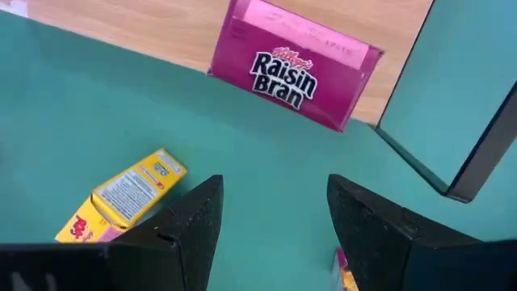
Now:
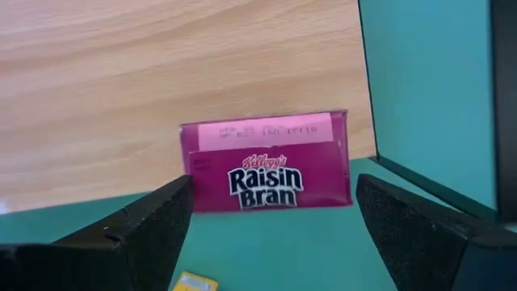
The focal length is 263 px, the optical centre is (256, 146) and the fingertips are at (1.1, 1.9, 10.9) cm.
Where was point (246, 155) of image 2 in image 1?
[280, 44]
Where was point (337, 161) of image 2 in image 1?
[352, 90]
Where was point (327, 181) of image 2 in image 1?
[334, 103]
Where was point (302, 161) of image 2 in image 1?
[324, 74]
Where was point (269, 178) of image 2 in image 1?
[289, 74]
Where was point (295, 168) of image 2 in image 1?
[314, 77]
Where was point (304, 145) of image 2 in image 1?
[332, 61]
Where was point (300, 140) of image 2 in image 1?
[332, 55]
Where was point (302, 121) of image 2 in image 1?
[342, 41]
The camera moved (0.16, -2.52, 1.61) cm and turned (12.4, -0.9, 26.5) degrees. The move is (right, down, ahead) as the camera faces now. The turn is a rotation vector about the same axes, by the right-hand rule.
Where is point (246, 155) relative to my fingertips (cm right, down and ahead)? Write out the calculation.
Same point in image 1: (280, 44)
Lens distortion: small
With the camera's turn undone = (280, 44) rotated by (-12.4, 0.9, -26.5) degrees = (250, 103)
Disparity in y = 103 − 155 = -52 px
Pixels from centre = 103 − 146 = -43 px
Depth = (focal length × move down − pixels from centre × move ahead) / disparity = (263 × (-2.52) − (-43) × 1.61) / (-52) = (-662.76 − (-69.23)) / (-52) = -593.53 / (-52) = 11.4 cm
Right of the camera = (x − centre x) × depth / focal length = (246 − 256) × 11.4 / 263 = -0.4 cm
Down from the camera = (y − centre y) × depth / focal length = (155 − 146) × 11.4 / 263 = 0.4 cm
From the fingertips = (right, down, depth) − fingertips = (-0.4, 0.4, 11.4) − (1.1, 1.9, 10.9) = (-1.5, -1.5, 0.5) cm
Between the fingers? maybe
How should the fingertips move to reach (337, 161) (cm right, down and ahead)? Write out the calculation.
Same point in image 1: (352, 90)
Lens distortion: small
With the camera's turn undone = (352, 90) rotated by (-12.4, 0.9, -26.5) degrees = (331, 109)
Disparity in y = 109 − 161 = -52 px
Pixels from centre = 109 − 146 = -37 px
Depth = (focal length × move down − pixels from centre × move ahead) / disparity = (263 × (-2.52) − (-37) × 1.61) / (-52) = (-662.76 − (-59.57)) / (-52) = -603.19 / (-52) = 11.6 cm
Right of the camera = (x − centre x) × depth / focal length = (337 − 256) × 11.6 / 263 = 3.6 cm
Down from the camera = (y − centre y) × depth / focal length = (161 − 146) × 11.6 / 263 = 0.7 cm
From the fingertips = (right, down, depth) − fingertips = (3.6, 0.7, 11.6) − (1.1, 1.9, 10.9) = (2.5, -1.2, 0.7) cm
Between the fingers? maybe
